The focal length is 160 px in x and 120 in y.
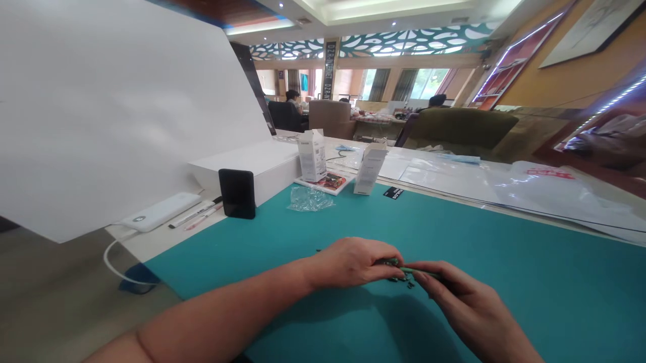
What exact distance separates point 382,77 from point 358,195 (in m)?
7.395

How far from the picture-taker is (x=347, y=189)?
56.3 centimetres

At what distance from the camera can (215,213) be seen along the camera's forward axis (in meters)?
0.427

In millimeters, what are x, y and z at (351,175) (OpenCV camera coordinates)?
(124, -34, 659)

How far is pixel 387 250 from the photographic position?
0.208 meters

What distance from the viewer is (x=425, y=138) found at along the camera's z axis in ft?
5.317

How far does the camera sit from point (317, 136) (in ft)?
1.644

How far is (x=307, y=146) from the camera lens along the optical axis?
49.4 cm

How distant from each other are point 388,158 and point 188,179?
93.0 centimetres

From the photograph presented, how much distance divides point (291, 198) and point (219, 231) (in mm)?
206

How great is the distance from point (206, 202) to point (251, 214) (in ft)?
0.550

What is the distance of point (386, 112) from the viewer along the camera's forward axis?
3.596 metres

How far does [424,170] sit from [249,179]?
80.0 cm

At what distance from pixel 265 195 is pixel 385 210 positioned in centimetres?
39.7

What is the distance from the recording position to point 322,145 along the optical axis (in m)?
0.529

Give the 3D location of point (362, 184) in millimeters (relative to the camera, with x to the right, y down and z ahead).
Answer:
(128, 10, 508)

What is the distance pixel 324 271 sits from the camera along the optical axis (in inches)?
7.49

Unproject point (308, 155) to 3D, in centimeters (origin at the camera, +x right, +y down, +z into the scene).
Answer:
(-4.3, -11.2, 50.9)
